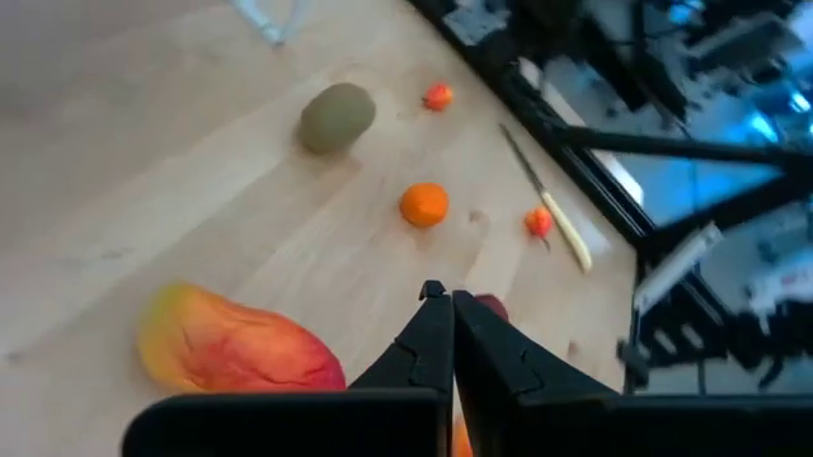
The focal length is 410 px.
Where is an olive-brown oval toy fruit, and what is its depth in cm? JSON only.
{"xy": [339, 113], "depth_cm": 33.1}
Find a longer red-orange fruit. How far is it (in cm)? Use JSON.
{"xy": [219, 347], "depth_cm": 20.0}
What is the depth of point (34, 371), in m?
0.195
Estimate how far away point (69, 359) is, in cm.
20.3
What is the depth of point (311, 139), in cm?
33.6
